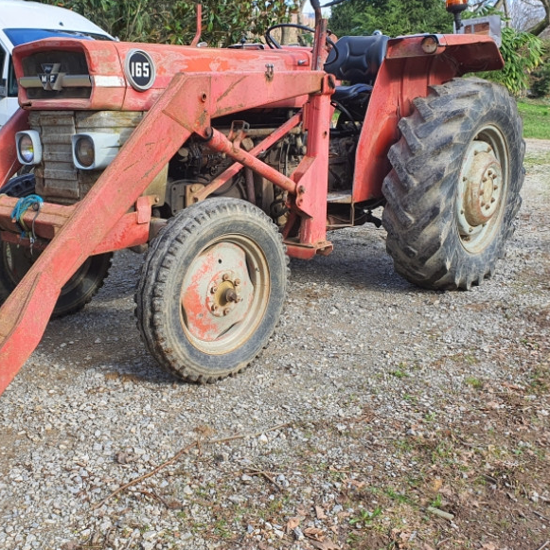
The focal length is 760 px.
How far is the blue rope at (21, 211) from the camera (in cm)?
352.5
